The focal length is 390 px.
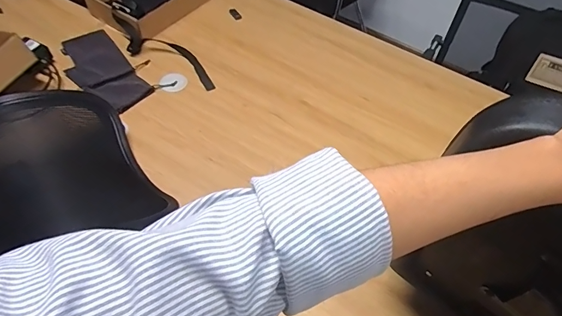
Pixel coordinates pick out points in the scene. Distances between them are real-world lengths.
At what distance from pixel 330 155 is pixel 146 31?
1042mm

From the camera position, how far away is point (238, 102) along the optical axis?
3.490ft

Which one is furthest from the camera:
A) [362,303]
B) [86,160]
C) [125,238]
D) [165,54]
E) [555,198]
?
[165,54]

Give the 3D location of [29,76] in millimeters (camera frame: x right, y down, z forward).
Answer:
(-605, -195, 1022)

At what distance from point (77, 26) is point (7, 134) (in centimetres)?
47.9

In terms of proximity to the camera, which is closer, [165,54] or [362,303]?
[362,303]

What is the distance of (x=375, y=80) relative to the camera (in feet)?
3.992

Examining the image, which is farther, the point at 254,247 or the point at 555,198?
the point at 555,198

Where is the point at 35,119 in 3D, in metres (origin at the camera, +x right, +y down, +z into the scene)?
(-0.576, -0.089, 0.987)

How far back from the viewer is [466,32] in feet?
4.535

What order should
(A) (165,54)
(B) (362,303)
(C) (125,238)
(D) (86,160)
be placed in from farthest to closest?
(A) (165,54)
(D) (86,160)
(B) (362,303)
(C) (125,238)

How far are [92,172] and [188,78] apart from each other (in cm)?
36.1

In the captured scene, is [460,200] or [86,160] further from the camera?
[86,160]

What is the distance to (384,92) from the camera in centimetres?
122.0

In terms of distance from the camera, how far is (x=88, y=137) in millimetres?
867

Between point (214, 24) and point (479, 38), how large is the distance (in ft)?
2.916

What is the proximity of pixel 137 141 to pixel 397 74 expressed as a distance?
773mm

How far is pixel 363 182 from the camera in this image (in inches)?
9.29

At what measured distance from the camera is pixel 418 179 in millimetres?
252

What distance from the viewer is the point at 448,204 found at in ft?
0.814

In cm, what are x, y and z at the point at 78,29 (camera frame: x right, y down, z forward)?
(-62.2, -39.5, 130.3)

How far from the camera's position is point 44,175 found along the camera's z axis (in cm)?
87.0

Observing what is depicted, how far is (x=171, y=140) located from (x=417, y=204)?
797 millimetres
